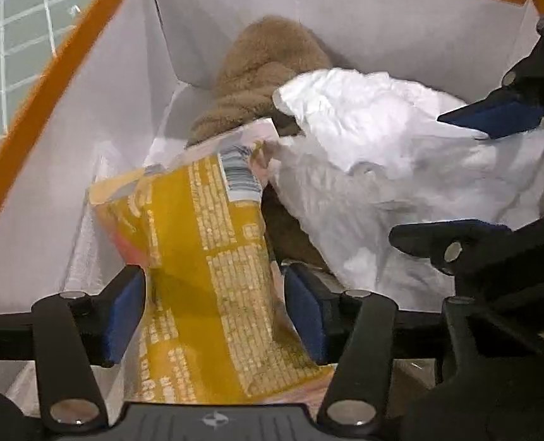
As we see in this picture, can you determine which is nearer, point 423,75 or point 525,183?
point 525,183

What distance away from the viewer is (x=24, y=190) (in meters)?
0.16

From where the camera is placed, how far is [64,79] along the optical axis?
17.1 centimetres

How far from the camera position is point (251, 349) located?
0.15m

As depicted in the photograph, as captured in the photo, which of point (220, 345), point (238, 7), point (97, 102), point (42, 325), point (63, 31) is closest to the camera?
point (42, 325)

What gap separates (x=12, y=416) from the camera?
5.5 centimetres

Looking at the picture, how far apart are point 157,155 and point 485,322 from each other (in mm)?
220

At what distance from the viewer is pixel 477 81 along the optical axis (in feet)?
0.78

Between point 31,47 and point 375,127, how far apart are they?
30.2 cm

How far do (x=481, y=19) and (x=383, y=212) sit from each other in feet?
0.40

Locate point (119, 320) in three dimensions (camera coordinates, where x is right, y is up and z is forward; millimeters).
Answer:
(-36, -25, 109)

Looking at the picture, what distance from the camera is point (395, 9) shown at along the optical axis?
0.22m

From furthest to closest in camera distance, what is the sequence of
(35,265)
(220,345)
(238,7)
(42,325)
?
(238,7) > (35,265) > (220,345) > (42,325)

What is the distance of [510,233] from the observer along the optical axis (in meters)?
0.12

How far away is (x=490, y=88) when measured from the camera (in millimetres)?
237

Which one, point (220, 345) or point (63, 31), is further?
point (63, 31)

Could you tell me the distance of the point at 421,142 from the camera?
6.64 inches

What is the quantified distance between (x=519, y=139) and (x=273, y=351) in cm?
11.6

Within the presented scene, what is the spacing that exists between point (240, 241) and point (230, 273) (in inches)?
0.49

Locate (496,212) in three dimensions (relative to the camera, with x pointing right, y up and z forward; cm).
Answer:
(8.4, 0.1, 16.2)

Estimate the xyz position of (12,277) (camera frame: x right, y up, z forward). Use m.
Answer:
(-0.094, -0.024, 0.156)

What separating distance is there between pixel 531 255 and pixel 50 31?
1.244ft
